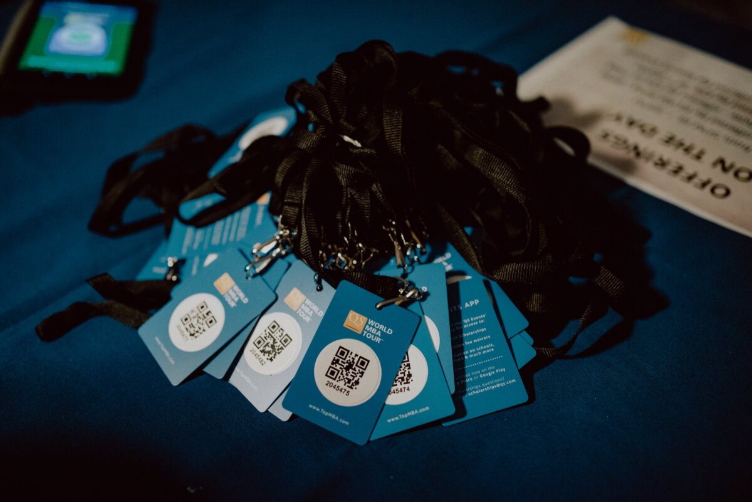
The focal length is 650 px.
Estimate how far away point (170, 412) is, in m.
0.421
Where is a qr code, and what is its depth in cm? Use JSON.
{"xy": [347, 367], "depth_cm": 39.7}
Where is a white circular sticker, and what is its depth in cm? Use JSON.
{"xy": [347, 372], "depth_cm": 39.6}
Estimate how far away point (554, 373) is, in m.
0.420
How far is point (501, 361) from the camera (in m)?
0.404
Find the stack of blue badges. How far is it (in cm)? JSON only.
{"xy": [333, 328], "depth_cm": 40.4}
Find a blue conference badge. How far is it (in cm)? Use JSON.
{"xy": [351, 363], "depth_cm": 39.8}
